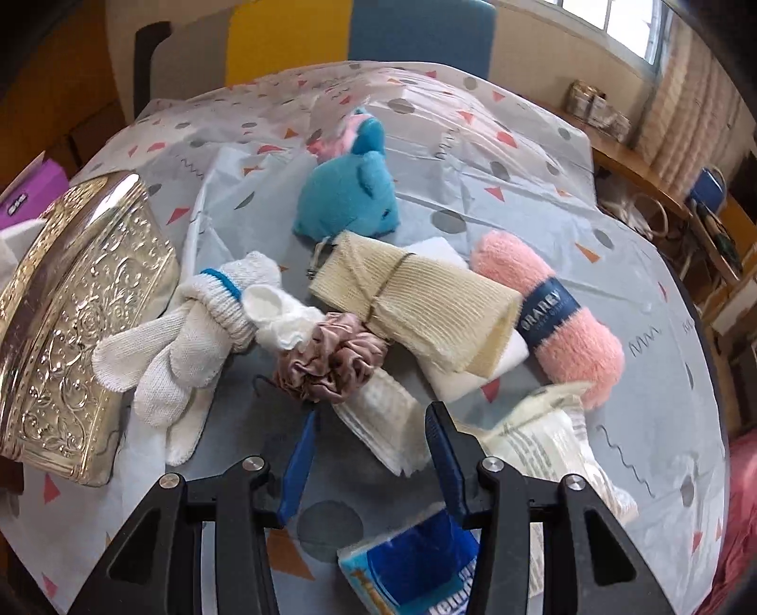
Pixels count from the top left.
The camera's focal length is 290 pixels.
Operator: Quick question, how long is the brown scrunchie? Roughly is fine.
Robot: Measured end to end, the brown scrunchie is approximately 4 cm.
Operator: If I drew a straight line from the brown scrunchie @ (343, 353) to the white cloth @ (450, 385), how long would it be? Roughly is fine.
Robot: distance from the brown scrunchie @ (343, 353) to the white cloth @ (450, 385) is roughly 6 cm
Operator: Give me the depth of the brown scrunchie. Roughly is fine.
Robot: In this image, the depth of the brown scrunchie is roughly 12 cm.
